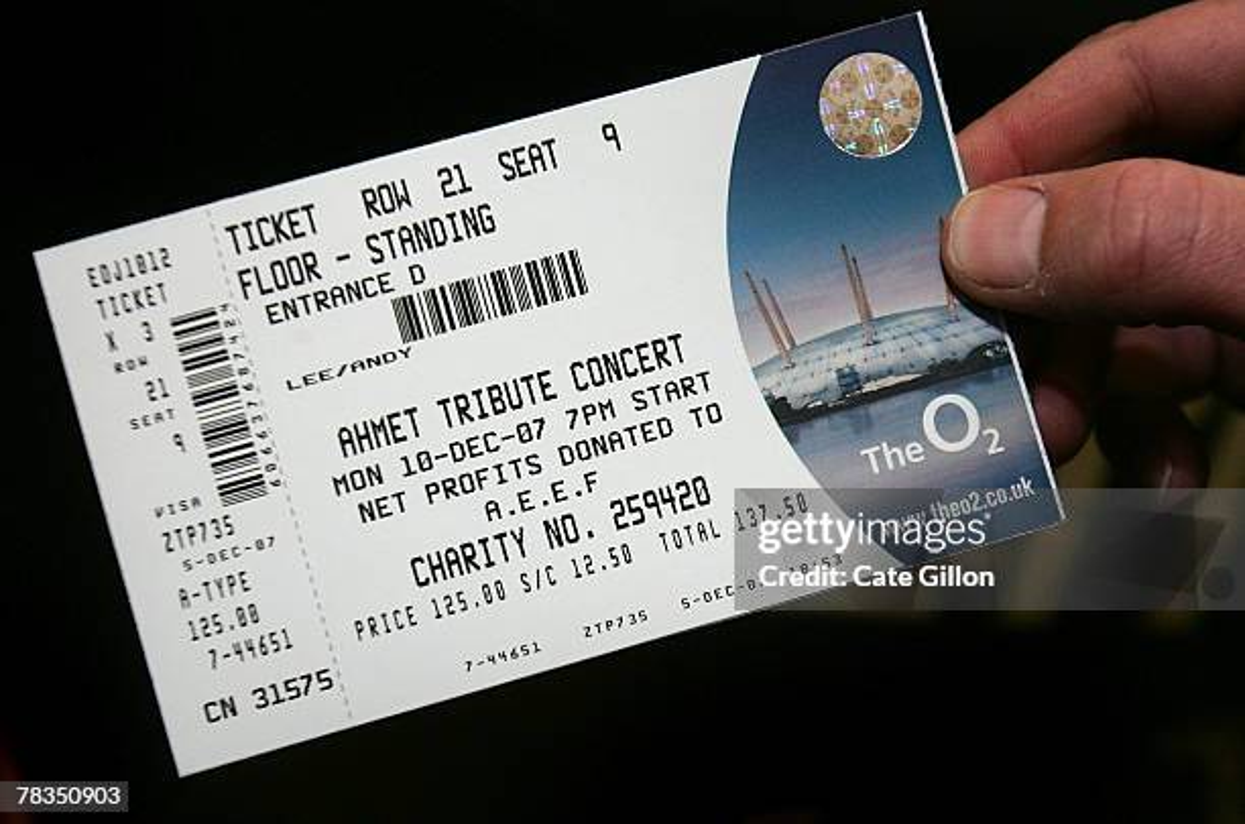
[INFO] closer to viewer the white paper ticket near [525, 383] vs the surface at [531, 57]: white paper ticket near [525, 383]
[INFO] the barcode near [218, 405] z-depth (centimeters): 24.3
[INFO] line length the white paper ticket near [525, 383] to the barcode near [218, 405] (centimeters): 4.7
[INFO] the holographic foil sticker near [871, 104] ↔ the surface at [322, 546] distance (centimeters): 11.0
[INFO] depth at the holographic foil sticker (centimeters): 24.8
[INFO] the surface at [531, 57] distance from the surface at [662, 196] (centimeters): 5.9
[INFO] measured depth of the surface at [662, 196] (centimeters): 24.6
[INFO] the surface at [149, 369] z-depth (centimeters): 24.3
